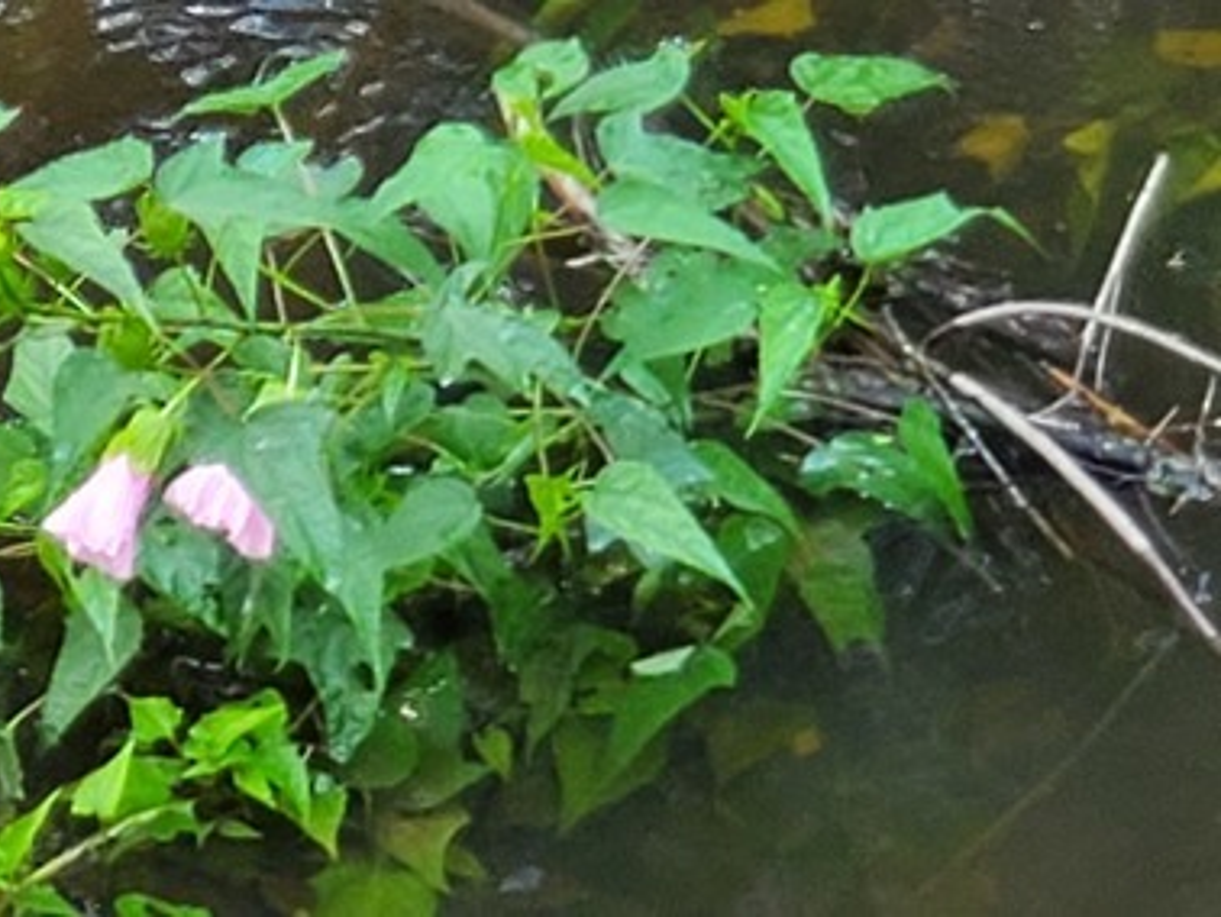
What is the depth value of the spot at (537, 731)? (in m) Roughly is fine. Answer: 2.3 m
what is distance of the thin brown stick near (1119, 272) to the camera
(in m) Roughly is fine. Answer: 2.4 m
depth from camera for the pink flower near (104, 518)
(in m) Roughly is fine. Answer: 2.1 m
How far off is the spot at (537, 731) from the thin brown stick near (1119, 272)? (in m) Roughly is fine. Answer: 0.5 m
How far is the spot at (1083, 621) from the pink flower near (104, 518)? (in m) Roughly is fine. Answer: 0.7 m
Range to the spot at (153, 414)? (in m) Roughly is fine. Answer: 2.1 m
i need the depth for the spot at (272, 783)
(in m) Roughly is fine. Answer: 2.2 m
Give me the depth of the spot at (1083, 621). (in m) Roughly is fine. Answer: 2.4 m
